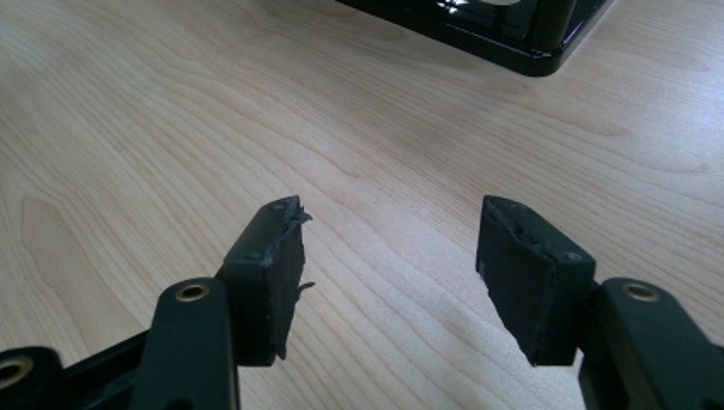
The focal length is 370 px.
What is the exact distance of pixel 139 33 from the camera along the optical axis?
0.917 ft

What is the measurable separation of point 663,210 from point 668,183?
15mm

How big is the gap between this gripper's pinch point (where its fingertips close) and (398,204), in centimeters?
6.2

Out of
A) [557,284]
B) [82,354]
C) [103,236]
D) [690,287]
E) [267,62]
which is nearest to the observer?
[557,284]

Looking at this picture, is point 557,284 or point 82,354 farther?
point 82,354

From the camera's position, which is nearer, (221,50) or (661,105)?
(661,105)

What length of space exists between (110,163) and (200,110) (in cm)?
6.1

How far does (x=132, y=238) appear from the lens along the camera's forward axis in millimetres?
188

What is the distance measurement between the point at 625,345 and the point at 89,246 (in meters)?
0.23

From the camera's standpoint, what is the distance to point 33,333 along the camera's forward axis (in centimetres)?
17.1

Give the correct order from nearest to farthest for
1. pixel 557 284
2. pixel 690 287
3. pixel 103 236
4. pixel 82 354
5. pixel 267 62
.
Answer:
pixel 557 284 → pixel 690 287 → pixel 82 354 → pixel 103 236 → pixel 267 62

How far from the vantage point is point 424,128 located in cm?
19.3

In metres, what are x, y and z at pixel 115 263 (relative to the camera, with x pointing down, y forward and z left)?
(0.029, 0.182, 0.122)

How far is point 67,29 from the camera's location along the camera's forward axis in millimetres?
298

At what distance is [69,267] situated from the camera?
186 mm

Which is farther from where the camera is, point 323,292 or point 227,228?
point 227,228

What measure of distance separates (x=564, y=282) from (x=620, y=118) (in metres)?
0.15

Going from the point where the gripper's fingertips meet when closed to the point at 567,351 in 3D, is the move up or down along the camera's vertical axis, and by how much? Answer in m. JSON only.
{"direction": "down", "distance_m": 0.023}

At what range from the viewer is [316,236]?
17.2 centimetres

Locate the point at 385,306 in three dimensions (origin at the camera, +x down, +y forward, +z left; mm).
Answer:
(42, 152, -10)

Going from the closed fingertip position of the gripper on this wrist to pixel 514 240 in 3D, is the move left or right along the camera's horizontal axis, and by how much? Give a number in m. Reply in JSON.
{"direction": "right", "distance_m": 0.024}

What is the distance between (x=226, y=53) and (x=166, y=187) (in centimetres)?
10.6

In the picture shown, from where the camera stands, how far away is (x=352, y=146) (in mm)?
194

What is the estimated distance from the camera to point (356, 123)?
0.20m

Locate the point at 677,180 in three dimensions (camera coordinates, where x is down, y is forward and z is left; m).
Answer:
(-0.010, 0.158, -0.136)

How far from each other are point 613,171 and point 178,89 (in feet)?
0.82

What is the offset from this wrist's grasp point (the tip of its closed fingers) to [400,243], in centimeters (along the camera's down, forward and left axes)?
(1.1, 5.2, -0.9)
